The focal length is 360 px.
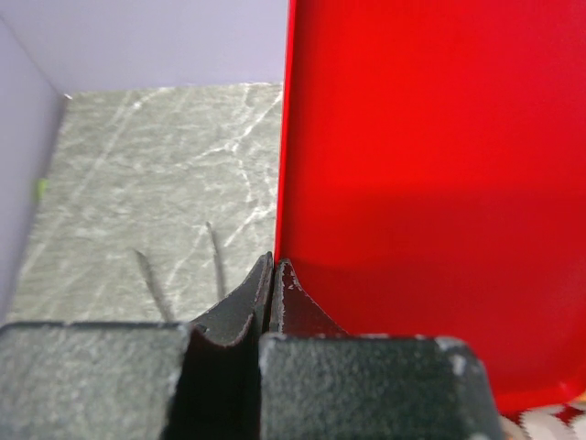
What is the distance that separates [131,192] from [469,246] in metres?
0.550

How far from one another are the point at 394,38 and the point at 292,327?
0.105 metres

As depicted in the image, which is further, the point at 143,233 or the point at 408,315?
the point at 143,233

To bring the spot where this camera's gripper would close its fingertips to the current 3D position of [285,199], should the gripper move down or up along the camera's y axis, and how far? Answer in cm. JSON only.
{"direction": "up", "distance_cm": 2.6}

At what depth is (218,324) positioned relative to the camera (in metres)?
0.078

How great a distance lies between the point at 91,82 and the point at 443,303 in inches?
29.34

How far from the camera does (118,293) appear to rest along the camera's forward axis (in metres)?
0.519

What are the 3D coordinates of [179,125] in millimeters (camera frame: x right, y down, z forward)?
(-204, -177, 651)

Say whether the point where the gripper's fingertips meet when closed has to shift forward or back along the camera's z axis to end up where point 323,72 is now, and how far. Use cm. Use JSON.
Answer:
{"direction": "back", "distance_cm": 2.7}

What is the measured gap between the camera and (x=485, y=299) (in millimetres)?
184

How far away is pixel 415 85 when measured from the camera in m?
0.133

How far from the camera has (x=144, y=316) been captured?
50.4cm

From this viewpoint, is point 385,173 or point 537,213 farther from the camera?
point 537,213

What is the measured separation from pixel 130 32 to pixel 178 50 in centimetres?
7.9

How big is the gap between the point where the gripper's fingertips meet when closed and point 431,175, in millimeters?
76

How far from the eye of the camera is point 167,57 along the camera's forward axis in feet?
2.096

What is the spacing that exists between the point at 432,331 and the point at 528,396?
0.290 ft

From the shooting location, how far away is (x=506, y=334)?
0.194 meters

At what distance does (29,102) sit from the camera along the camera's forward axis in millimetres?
610

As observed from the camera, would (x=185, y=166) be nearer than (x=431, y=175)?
No

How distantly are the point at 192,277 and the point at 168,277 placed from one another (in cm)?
3.7

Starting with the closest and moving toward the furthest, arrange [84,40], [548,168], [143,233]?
[548,168] → [143,233] → [84,40]

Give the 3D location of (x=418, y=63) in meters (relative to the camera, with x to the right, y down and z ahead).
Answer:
(0.046, -0.058, 0.130)

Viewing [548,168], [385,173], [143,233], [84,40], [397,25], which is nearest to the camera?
[397,25]

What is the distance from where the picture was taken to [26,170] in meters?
0.588

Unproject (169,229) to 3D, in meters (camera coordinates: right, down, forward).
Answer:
(-0.191, 0.011, 0.562)

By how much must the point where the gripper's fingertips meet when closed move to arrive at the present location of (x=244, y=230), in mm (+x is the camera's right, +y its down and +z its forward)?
(-67, -5, 410)
